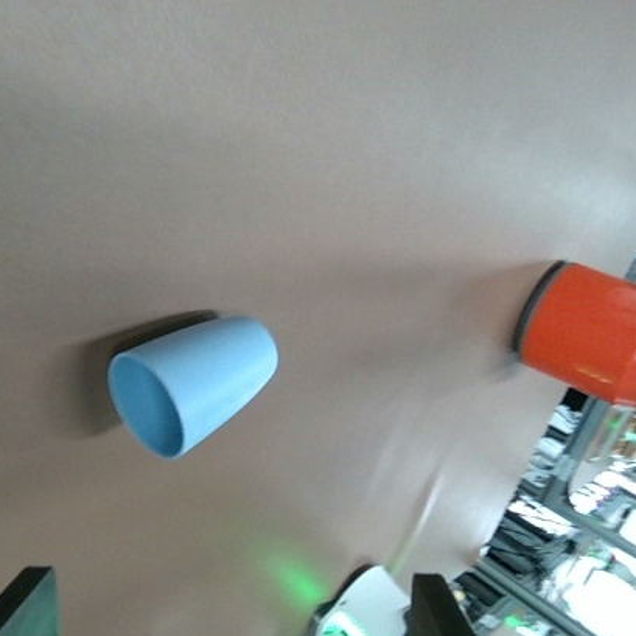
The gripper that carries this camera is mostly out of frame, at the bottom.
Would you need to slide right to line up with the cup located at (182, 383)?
no
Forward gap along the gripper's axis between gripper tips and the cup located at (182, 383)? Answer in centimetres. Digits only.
22
